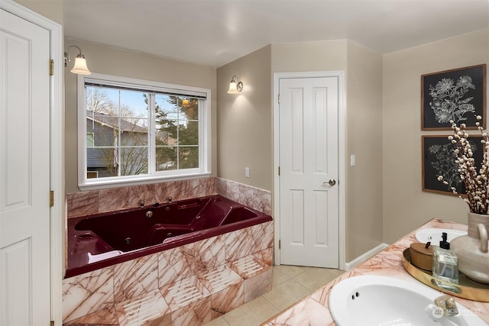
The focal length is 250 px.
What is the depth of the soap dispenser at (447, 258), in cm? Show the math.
Opposite edges: (445, 232), (445, 281)
Physical span ≈ 19.7 cm
Span in pixels = 281 - 232 = 49 px
Depth = focal length × physical span / span in pixels = 250 × 19.7 / 49 = 100.5 cm
